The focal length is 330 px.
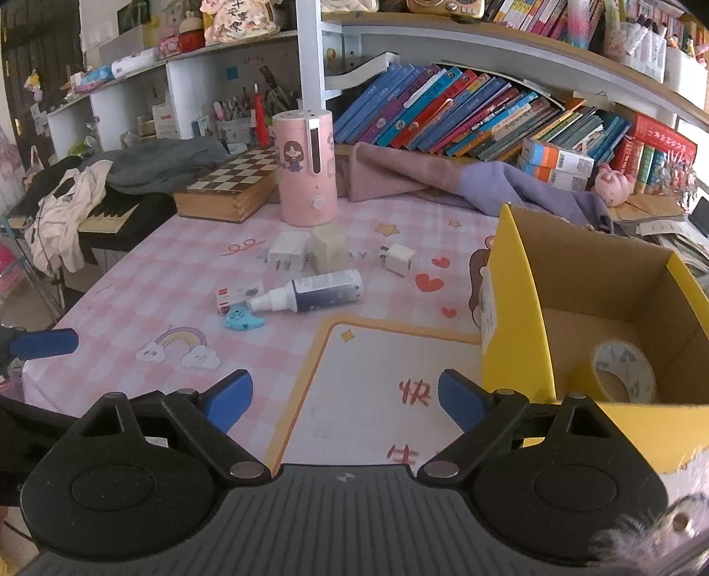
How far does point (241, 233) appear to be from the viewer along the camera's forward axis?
47.2cm

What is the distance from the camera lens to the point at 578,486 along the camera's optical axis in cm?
4.3

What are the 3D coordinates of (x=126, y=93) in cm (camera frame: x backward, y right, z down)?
(-81.6, -76.1, -70.9)

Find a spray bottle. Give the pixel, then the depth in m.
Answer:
(310, 295), 0.328 m

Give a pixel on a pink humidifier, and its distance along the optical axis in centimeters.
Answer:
[306, 171], 41.9 centimeters

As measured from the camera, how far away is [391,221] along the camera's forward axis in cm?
48.6

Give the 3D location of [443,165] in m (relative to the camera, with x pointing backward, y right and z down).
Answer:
(-0.499, 0.165, -0.213)

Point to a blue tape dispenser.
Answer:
(242, 320)

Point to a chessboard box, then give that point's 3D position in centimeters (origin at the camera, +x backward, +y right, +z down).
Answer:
(231,188), at (-48.6, -17.8, -16.8)

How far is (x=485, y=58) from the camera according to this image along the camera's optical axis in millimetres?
583

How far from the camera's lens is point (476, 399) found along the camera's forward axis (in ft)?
0.322

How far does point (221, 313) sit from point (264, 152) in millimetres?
436

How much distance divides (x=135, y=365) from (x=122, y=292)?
14.6 centimetres

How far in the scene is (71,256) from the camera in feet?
1.776

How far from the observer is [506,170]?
0.500 m

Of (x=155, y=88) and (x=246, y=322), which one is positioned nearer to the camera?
(x=246, y=322)

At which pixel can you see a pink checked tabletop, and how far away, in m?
(146, 284), 0.390 m

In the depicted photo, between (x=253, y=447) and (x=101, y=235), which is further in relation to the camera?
(x=101, y=235)

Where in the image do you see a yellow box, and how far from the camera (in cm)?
[514,310], 21.5 cm

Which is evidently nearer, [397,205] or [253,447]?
[253,447]

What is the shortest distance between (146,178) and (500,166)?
0.674 m

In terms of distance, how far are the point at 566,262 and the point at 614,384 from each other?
0.141m

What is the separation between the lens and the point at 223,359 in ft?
0.981
